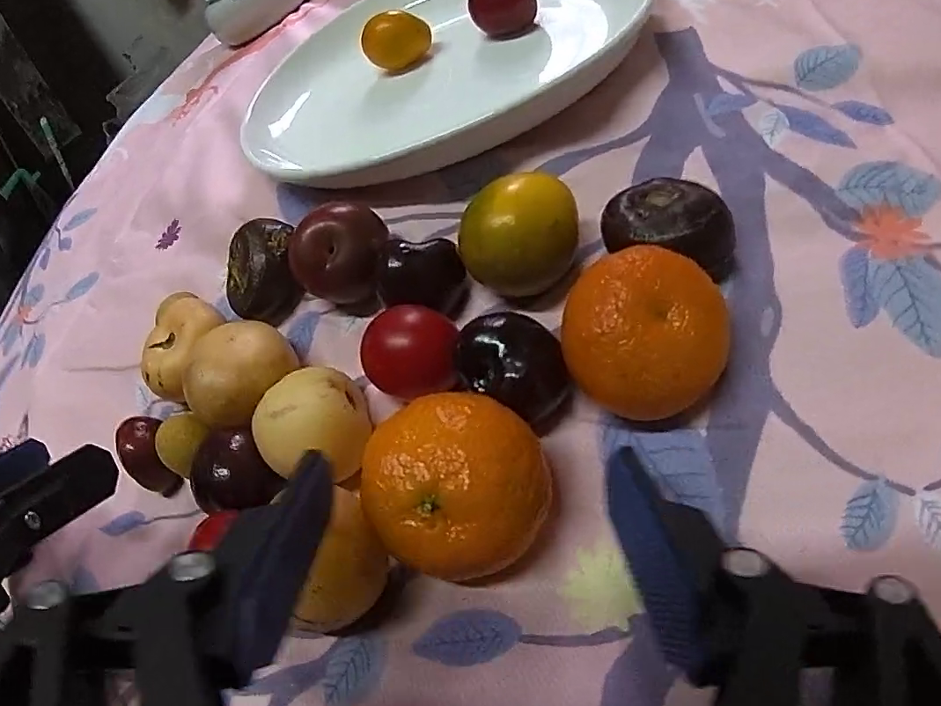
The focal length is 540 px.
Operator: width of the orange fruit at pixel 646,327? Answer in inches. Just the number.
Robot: 1.7
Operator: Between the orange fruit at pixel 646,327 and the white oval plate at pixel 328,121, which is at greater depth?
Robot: white oval plate
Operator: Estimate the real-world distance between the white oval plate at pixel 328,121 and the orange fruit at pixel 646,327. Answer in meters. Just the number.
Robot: 0.257
